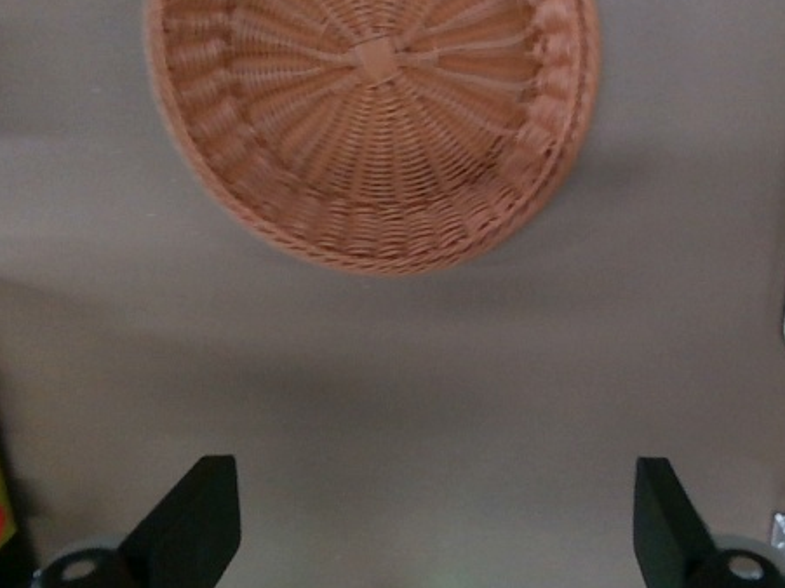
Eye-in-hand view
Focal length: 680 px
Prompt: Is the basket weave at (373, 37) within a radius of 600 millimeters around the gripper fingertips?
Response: yes

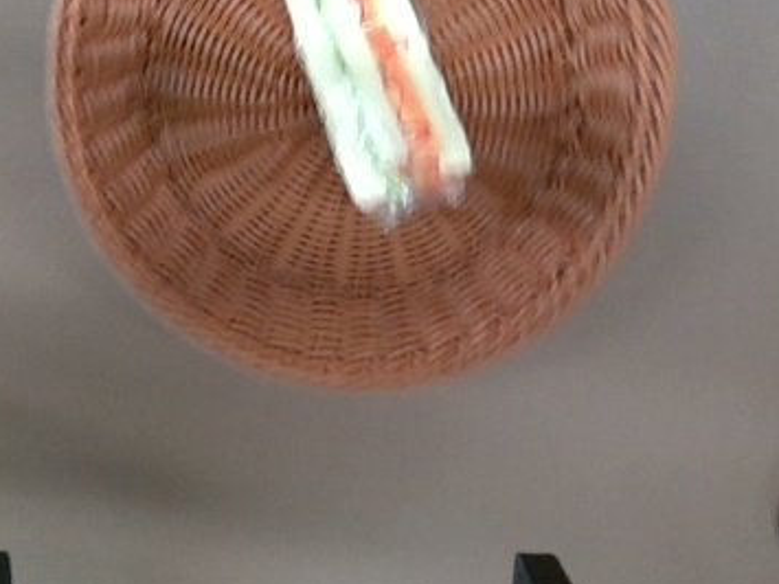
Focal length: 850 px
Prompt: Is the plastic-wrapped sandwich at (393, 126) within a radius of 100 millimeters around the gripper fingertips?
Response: no

